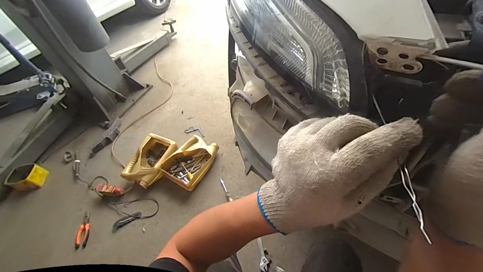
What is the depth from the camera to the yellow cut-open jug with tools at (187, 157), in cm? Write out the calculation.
Edge pixels: (215, 142), (180, 187)
True size across the view ≈ 31.8 cm
Size in pixels = sqrt((215 - 180)^2 + (187 - 142)^2) = 57 px
Focal length ≈ 200 px
Distance from the camera = focal length * true size / size in pixels = 200 * 31.8 / 57 = 111.6 cm
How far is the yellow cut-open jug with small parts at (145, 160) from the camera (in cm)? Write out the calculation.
Edge pixels: (166, 138), (136, 182)
True size across the view ≈ 30.6 cm
Size in pixels = sqrt((166 - 136)^2 + (182 - 138)^2) = 53 px
Distance from the camera = focal length * true size / size in pixels = 200 * 30.6 / 53 = 115.5 cm
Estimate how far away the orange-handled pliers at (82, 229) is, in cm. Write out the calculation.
Edge pixels: (87, 212), (76, 250)
True size across the view ≈ 19.9 cm
Size in pixels = sqrt((87 - 76)^2 + (250 - 212)^2) = 40 px
Distance from the camera = focal length * true size / size in pixels = 200 * 19.9 / 40 = 99.5 cm
